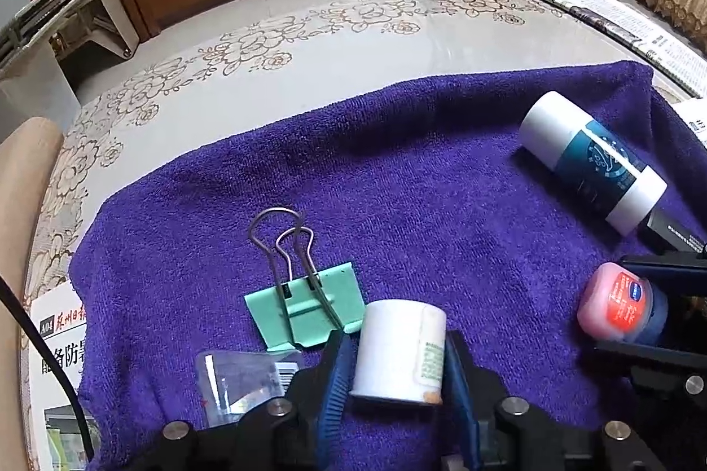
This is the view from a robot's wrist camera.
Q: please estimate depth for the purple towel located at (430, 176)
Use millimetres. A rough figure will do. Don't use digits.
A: one hundred sixty-four millimetres
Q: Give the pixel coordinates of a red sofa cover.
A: not in frame
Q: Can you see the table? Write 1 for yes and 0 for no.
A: 1
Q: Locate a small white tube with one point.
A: (398, 349)
